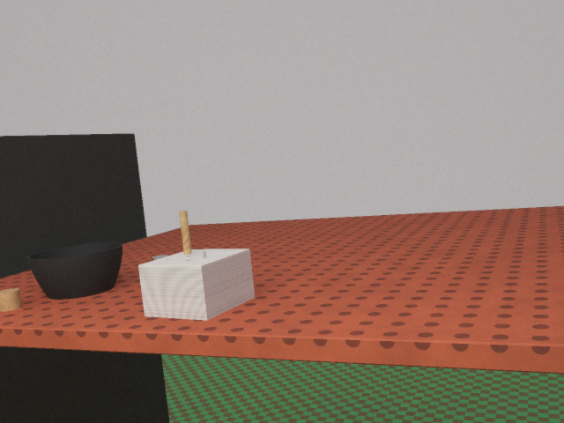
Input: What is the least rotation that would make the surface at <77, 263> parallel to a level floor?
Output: Approx. 81°.
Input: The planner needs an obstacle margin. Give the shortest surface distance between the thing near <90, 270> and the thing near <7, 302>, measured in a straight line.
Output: Approx. 4 centimetres.
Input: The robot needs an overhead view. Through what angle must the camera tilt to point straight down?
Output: Approx. 84°.
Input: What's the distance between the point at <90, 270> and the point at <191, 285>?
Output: Approx. 29 centimetres.
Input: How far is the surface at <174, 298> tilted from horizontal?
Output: Approx. 90°.
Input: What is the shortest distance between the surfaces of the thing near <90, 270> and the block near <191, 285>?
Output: Approx. 17 centimetres.
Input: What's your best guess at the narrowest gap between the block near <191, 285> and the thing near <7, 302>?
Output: Approx. 27 centimetres.
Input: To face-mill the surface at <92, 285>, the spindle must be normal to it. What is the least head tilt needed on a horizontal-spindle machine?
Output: Approx. 23°.
